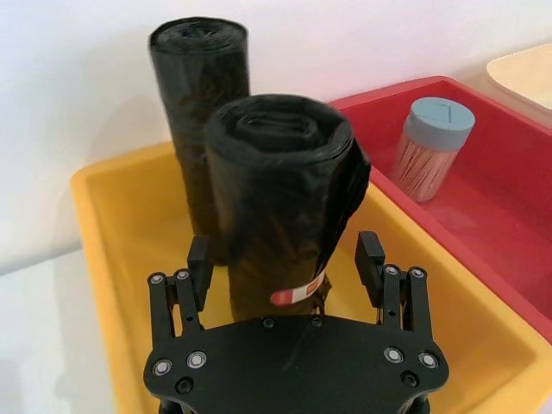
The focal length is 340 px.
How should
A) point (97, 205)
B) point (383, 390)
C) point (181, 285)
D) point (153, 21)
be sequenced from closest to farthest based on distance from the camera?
point (383, 390), point (181, 285), point (153, 21), point (97, 205)

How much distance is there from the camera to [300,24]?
0.247 m

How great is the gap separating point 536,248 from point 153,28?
0.338 metres

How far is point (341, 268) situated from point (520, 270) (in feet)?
0.476

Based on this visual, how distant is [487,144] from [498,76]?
0.124 metres

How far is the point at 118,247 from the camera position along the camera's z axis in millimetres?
260

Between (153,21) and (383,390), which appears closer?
(383,390)

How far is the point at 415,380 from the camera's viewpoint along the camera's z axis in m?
0.098

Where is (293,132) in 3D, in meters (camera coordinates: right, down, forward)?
(0.006, -0.024, 0.108)

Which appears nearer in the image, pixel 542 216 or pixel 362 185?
pixel 362 185

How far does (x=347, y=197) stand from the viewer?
11.8 cm

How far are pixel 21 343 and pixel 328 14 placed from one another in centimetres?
31.2

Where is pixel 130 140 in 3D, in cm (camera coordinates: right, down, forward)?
(-10.4, -4.9, 24.4)

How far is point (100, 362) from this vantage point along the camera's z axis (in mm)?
213

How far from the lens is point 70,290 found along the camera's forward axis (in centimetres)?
24.8

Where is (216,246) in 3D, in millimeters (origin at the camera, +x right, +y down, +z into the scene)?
(-40, 26, 233)

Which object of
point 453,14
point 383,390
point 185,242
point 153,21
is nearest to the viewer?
point 383,390

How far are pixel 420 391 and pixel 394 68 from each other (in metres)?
0.308

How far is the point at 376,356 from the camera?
0.337 ft

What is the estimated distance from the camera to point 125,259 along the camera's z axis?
10.29 inches

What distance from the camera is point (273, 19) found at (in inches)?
9.26

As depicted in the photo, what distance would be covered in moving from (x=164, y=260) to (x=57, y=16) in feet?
0.559

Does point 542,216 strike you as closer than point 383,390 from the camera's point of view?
No
